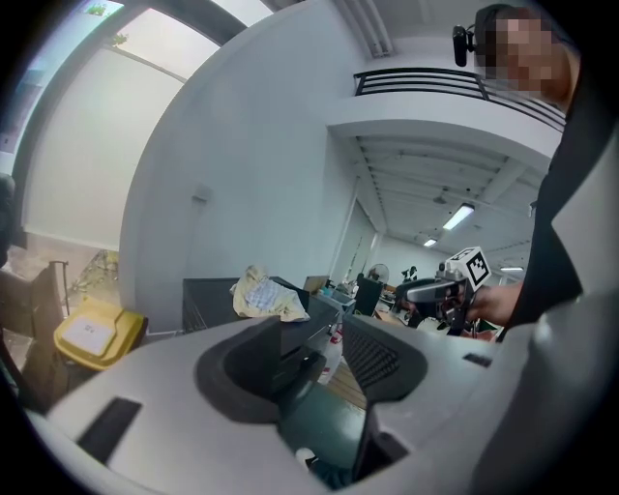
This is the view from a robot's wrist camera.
From the camera, the point at 427,159 is more distant than the point at 251,303 by 90.5 centimeters.
From the camera's viewpoint, the farther of the point at 365,136 and the point at 254,372 is the point at 365,136.
The point at 219,130 is at a depth of 61.0 centimeters.
